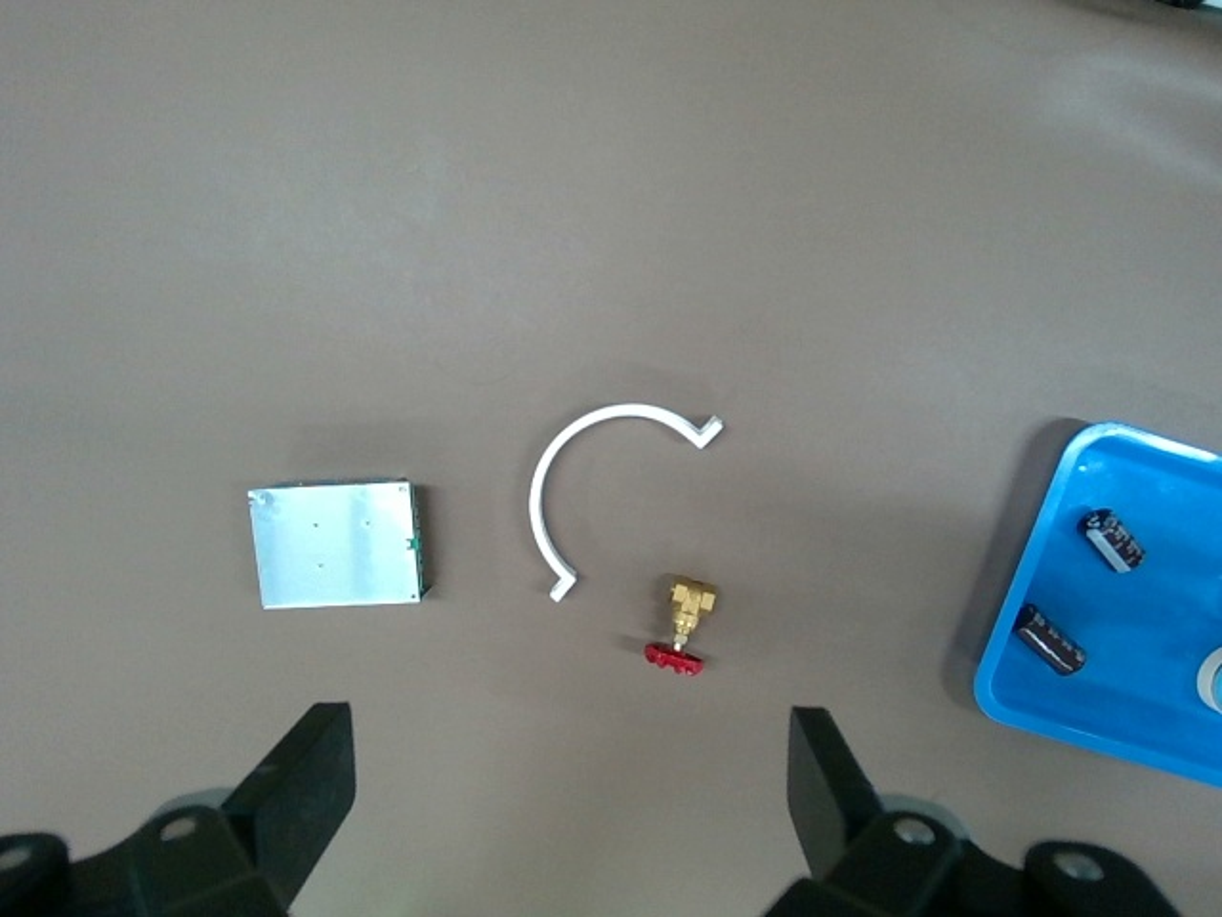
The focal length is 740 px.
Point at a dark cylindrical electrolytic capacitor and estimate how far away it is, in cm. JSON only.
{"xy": [1054, 648], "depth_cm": 60.8}
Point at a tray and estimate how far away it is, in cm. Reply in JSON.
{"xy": [1148, 621], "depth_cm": 62.8}
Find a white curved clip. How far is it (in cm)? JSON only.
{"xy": [697, 434], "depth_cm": 59.2}
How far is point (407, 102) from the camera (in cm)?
57.4
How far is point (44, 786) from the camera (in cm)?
65.8
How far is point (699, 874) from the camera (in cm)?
67.0
